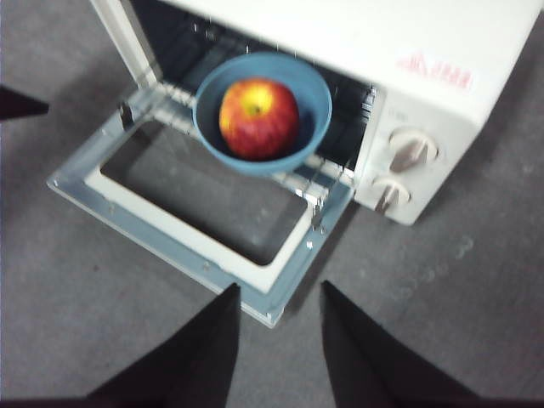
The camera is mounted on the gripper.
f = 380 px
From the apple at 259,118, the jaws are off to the right as seen in the photo.
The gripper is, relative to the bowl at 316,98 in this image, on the left.
